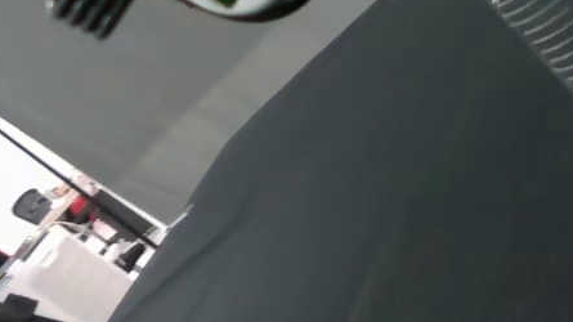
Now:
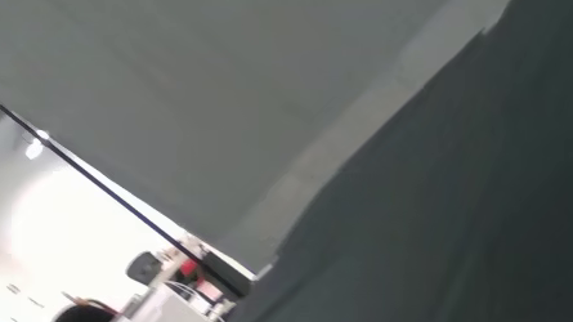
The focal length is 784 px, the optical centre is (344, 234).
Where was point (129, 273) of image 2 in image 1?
[15, 212]
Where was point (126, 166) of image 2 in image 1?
[17, 104]
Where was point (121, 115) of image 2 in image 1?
[11, 50]
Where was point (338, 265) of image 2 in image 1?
[262, 219]
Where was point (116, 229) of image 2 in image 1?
out of view
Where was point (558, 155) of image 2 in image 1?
[468, 133]
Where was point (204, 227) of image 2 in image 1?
[101, 167]
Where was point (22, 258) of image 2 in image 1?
out of view
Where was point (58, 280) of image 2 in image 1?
out of view
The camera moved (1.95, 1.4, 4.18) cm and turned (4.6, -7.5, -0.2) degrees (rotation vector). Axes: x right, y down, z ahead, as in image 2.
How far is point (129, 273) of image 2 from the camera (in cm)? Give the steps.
Match in image 1: (15, 212)
Lens distortion: small
Without the rotation = (15, 212) rotated by (-4.6, 7.5, 0.2) degrees = (130, 274)
Parallax in x = 130 - 129 = 1 px, too small to triangulate
Estimated depth ~ 668.2 cm
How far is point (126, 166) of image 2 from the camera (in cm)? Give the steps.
Match in image 1: (17, 104)
Lens distortion: small
Without the rotation = (17, 104) rotated by (-4.6, 7.5, 0.2) degrees = (135, 171)
Parallax in x = 135 - 126 = 9 px, too small to triangulate
Estimated depth ~ 212.2 cm
